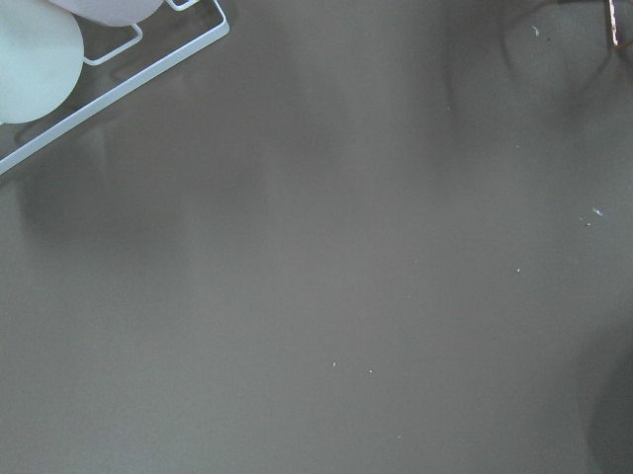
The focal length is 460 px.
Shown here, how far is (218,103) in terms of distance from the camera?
1.081ft

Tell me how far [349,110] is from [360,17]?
68mm

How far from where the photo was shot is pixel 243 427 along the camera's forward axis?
1.069ft

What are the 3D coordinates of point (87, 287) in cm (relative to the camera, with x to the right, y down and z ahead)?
(-16.3, 3.4, 32.8)

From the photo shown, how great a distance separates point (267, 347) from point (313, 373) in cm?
3.7

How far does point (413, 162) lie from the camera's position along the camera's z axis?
0.328 m

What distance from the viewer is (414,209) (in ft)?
1.076

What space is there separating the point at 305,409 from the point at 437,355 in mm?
101

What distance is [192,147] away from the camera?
1.080 ft

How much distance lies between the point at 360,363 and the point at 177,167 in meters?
0.191

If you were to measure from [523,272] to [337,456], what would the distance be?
18.6 centimetres

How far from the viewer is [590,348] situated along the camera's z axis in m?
0.326

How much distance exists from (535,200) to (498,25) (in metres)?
0.129

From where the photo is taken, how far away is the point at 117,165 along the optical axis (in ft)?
1.080

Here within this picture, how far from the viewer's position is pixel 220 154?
12.95 inches

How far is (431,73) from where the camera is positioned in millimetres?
329

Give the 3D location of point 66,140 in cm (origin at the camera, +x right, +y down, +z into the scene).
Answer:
(-18.0, -7.1, 33.0)

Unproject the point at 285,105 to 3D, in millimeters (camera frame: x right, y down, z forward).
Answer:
(-23, -96, 329)
